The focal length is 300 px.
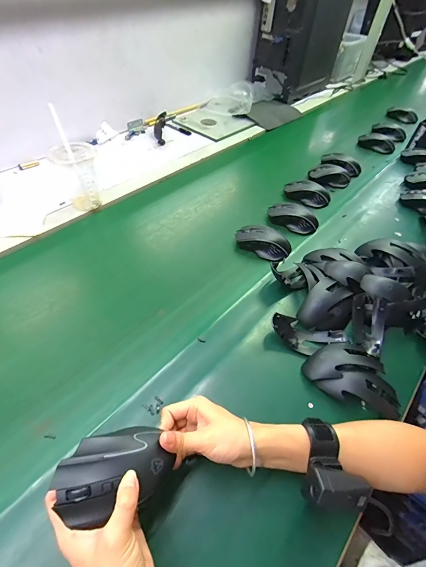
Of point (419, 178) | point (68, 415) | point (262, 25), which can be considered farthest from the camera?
point (262, 25)

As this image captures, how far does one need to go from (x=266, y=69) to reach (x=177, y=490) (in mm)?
1334

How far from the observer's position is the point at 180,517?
0.345m

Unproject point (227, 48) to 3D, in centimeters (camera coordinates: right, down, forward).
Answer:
(5.1, -82.8, 106.2)

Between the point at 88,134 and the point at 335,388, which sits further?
the point at 88,134

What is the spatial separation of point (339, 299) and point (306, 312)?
59 millimetres

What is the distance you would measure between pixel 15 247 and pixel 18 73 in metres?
0.420

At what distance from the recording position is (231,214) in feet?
2.368

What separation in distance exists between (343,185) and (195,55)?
669mm

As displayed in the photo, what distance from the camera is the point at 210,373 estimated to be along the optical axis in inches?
17.75

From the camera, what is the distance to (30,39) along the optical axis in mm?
681

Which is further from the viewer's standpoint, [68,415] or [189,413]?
[68,415]

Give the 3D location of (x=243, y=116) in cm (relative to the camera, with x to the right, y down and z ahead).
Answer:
(10.8, -58.7, 105.6)

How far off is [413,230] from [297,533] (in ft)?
2.182

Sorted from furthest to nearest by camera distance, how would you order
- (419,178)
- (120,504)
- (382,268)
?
1. (419,178)
2. (382,268)
3. (120,504)

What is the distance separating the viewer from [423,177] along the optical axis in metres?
0.826

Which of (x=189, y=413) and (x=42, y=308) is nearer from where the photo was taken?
(x=189, y=413)

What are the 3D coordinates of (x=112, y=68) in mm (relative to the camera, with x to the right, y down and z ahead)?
(-288, -614, 863)

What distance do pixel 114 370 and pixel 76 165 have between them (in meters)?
0.433

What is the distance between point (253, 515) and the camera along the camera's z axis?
1.155ft

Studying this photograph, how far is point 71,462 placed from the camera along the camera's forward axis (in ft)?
0.917

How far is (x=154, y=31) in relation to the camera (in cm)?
89.7

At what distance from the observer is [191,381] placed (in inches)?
17.25
